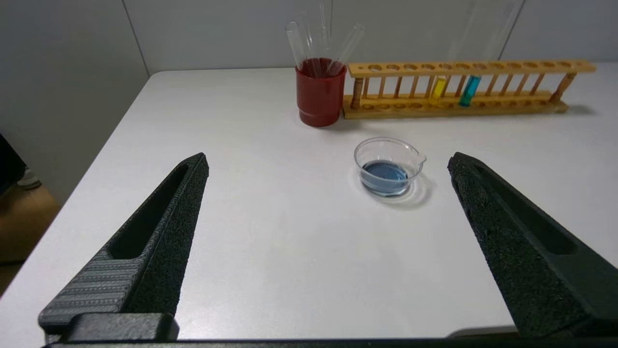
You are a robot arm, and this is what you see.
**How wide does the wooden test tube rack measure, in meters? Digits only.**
0.093

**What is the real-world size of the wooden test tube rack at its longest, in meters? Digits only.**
0.385

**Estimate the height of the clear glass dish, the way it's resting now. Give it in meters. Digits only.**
0.026

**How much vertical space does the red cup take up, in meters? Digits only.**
0.074

